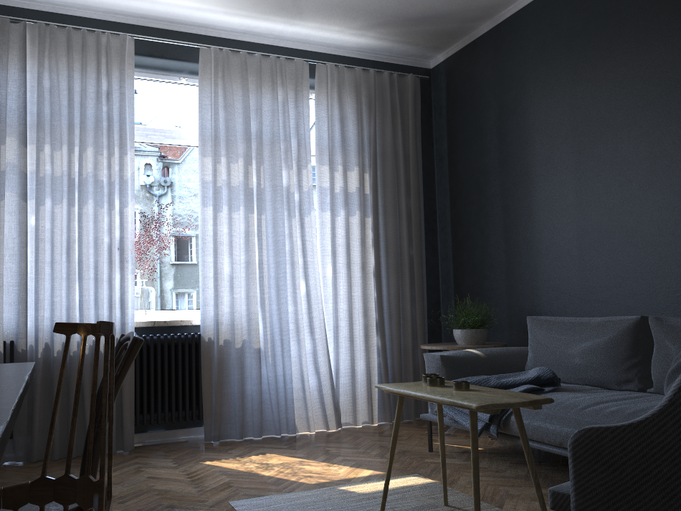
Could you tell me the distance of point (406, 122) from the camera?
5.21 metres

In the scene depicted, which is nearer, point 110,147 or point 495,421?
point 495,421

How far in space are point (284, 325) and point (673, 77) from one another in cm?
284

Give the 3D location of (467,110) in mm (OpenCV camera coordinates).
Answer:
(1008, -1153, 5063)

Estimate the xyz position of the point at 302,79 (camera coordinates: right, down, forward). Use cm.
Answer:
(-29, -133, 483)

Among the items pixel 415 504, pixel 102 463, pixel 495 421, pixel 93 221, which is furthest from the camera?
pixel 93 221

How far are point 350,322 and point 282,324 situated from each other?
0.56 metres

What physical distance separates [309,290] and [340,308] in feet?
0.96

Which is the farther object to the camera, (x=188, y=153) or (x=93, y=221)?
(x=188, y=153)

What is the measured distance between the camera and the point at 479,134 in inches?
194

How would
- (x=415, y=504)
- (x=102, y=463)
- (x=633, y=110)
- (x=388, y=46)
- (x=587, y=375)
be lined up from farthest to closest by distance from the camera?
1. (x=388, y=46)
2. (x=633, y=110)
3. (x=587, y=375)
4. (x=415, y=504)
5. (x=102, y=463)

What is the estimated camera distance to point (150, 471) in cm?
353

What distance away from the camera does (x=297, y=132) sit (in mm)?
4747

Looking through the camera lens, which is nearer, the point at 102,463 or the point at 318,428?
the point at 102,463

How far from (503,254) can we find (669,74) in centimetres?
165

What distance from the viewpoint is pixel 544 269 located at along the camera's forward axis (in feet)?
14.0

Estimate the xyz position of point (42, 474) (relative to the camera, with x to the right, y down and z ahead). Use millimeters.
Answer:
(-562, 413, 1189)

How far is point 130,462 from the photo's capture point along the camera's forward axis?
3760 mm

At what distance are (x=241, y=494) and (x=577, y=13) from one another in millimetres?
3453

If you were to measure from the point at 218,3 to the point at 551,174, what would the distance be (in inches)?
100

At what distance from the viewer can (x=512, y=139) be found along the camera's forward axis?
15.0ft

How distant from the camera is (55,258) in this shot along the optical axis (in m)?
3.98

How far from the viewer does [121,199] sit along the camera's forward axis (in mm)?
4181
